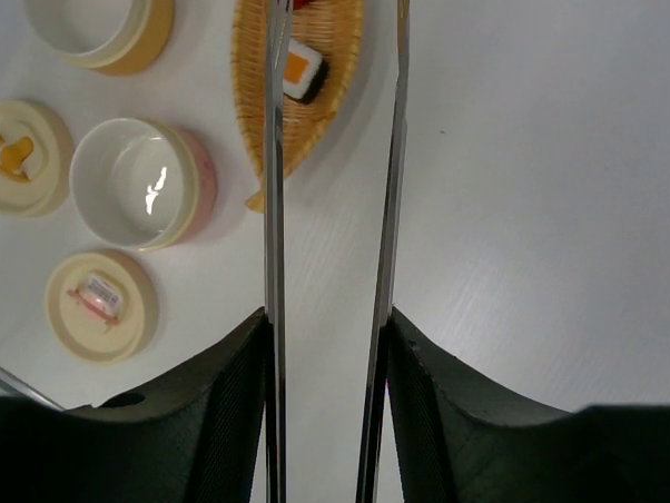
Let me know the depth of point (200, 435). Use m. No need to be exact. Return JSON.
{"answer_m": 0.06}
camera distance: point (446, 486) less than point (160, 240)? Return JSON.
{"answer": true}
Distance from camera to point (344, 12): does it exceed 0.5 m? Return JSON.
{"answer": false}
Of the two, point (435, 370) and point (390, 100), which one is farther back? Return JSON.
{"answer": "point (390, 100)"}
